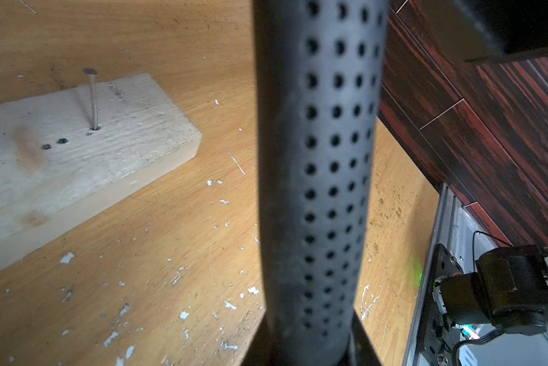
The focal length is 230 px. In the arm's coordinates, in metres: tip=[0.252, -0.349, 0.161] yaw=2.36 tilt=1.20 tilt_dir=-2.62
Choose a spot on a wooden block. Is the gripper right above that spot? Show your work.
Wooden block: at (43, 190)
Going straight down, the gripper lands at: (205, 330)
Offset right in the image ≈ -0.126 m
Offset up in the image ≈ 0.061 m
Image right, in the arm's axes = (cos(yaw), sin(yaw)) = (cos(2.36), sin(2.36)) = (-0.710, 0.704)
Image up, in the arm's axes = (-sin(yaw), cos(yaw)) = (-0.704, -0.710)
Move = offset right × image right + offset up × image up = -0.126 × (-0.710, 0.704) + 0.061 × (-0.704, -0.710) = (0.047, -0.132) m
New position = tip + move = (0.252, -0.349) + (0.047, -0.132) = (0.299, -0.481) m
Length of the move = √(0.047² + (-0.132)²) = 0.140 m
Lined up (within 0.02 m)? 0.140 ≥ 0.02, so no
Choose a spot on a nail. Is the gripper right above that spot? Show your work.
Nail: at (94, 96)
Going straight down, the gripper lands at: (205, 330)
Offset right in the image ≈ -0.126 m
Offset up in the image ≈ 0.121 m
Image right, in the arm's axes = (cos(yaw), sin(yaw)) = (cos(2.36), sin(2.36)) = (-0.710, 0.704)
Image up, in the arm's axes = (-sin(yaw), cos(yaw)) = (-0.704, -0.710)
Move = offset right × image right + offset up × image up = -0.126 × (-0.710, 0.704) + 0.121 × (-0.704, -0.710) = (0.004, -0.175) m
New position = tip + move = (0.252, -0.349) + (0.004, -0.175) = (0.256, -0.524) m
Length of the move = √(0.004² + (-0.175)²) = 0.175 m
Lined up (within 0.02 m)? 0.175 ≥ 0.02, so no
